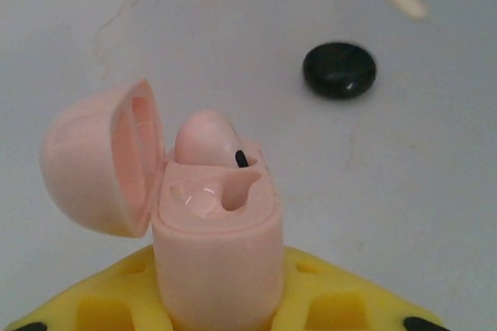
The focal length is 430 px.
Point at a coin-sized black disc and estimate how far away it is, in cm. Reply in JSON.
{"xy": [338, 69], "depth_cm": 28.4}
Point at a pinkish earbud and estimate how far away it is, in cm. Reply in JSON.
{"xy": [209, 139], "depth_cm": 8.4}
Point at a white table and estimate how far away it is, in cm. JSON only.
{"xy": [32, 48], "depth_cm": 37.6}
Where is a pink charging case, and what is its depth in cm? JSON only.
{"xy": [216, 237], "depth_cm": 5.8}
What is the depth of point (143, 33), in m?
0.374
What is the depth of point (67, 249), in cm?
22.8
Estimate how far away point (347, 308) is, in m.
0.070
